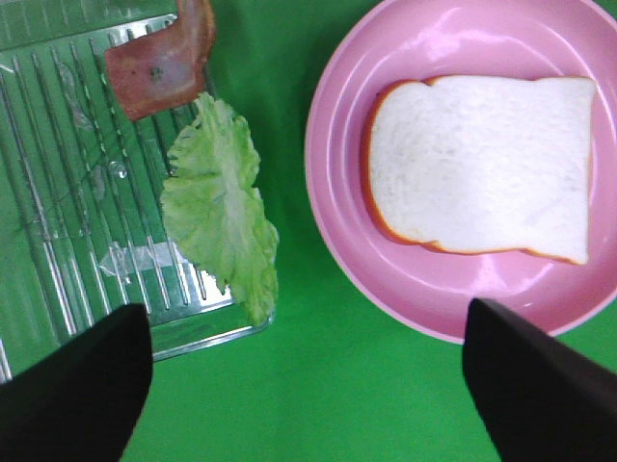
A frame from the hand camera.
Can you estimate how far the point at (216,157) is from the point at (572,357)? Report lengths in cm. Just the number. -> 19.3
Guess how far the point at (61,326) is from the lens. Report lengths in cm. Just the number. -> 27.4
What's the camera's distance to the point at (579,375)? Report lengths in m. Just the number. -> 0.082
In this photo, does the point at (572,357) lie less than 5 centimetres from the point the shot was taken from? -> no
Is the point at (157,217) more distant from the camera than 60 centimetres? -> no
